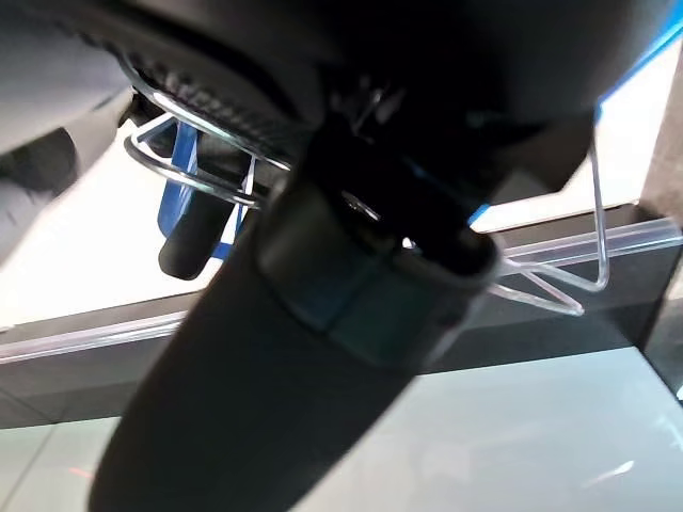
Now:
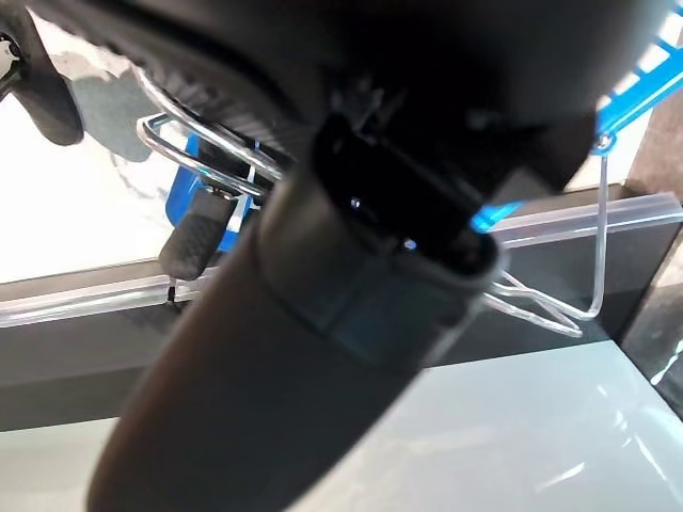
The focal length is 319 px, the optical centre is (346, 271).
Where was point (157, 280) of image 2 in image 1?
hidden
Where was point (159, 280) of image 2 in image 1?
hidden
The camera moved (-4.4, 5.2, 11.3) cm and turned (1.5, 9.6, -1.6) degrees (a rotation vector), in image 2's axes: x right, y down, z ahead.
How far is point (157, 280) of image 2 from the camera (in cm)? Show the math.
In image 1: hidden, so can't triangulate
Depth: about 49.9 cm
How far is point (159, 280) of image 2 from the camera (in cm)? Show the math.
In image 1: hidden, so can't triangulate
Depth: about 49.9 cm
